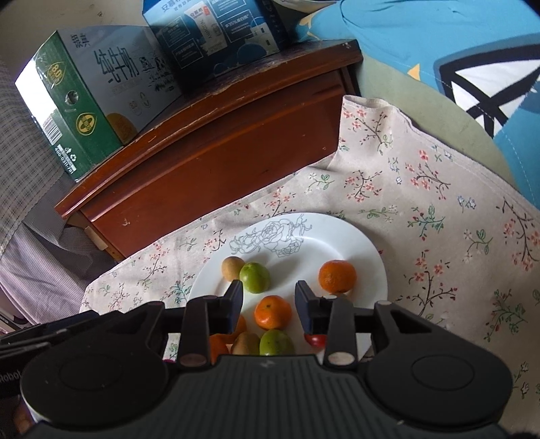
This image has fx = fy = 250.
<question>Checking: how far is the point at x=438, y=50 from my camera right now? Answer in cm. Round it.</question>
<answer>12 cm</answer>
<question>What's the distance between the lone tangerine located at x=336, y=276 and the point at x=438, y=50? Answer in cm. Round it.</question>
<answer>20 cm</answer>
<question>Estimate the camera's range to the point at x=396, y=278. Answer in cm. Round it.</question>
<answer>20 cm</answer>
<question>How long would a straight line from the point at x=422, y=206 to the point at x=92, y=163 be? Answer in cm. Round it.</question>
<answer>41 cm</answer>
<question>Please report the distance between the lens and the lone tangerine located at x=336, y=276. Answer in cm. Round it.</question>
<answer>20 cm</answer>
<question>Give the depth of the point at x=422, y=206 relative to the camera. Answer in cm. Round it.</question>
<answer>23 cm</answer>
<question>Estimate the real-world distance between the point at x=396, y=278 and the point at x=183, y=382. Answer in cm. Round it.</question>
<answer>21 cm</answer>
